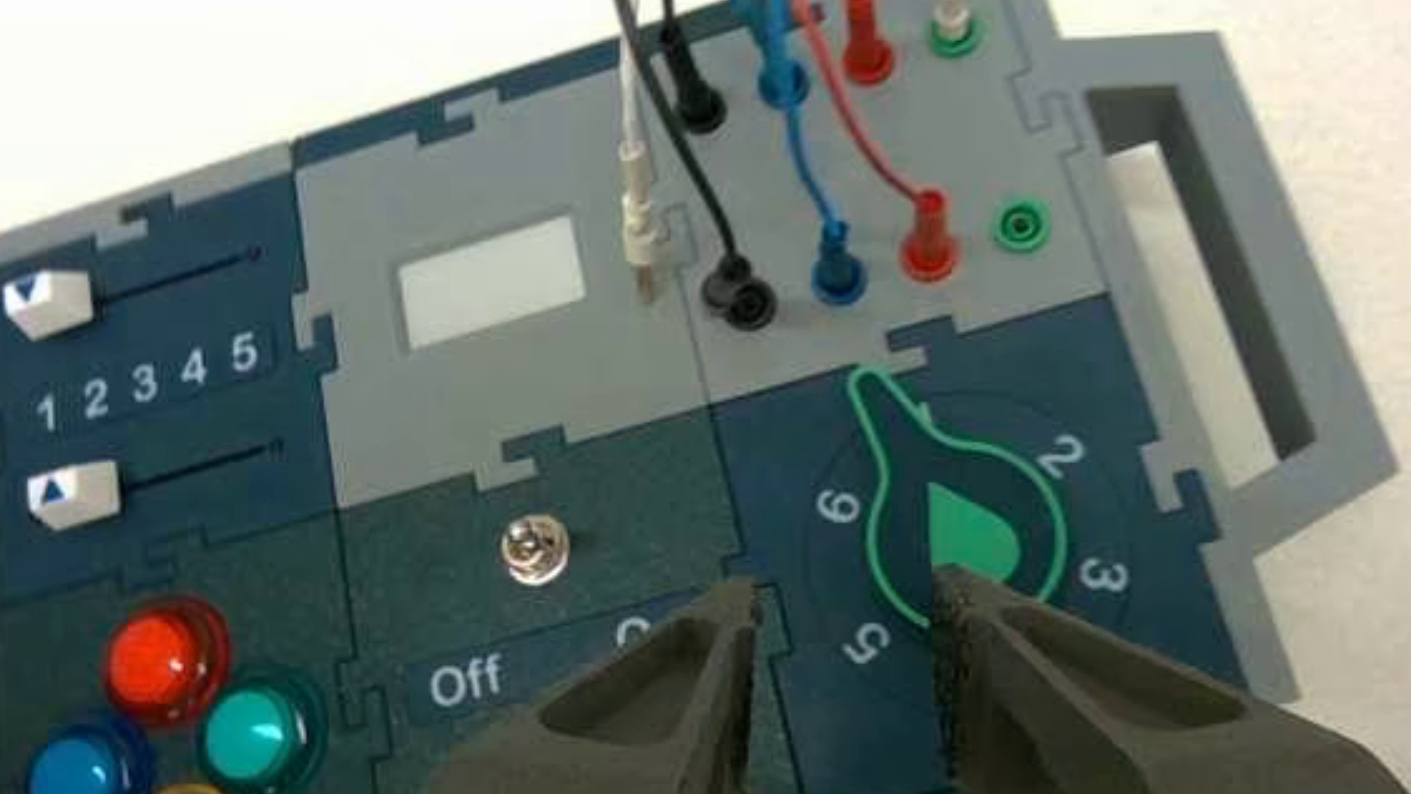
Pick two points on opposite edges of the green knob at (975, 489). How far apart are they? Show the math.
Real size ≈ 3.8 cm
Edges: (871, 501), (1051, 482)
Apparent size = √((1051 - 871)² + (501 - 482)²) = 181 px
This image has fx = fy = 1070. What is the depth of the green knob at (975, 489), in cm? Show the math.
Distance = focal length · real size / apparent size = 1070 · 3.8 / 181 = 22.5 cm
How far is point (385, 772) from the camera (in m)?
0.253
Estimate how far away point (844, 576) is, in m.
0.247
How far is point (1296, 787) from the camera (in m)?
0.078
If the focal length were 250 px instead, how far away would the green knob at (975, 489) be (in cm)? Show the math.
Distance = focal length · real size / apparent size = 250 · 3.8 / 181 = 5.2 cm
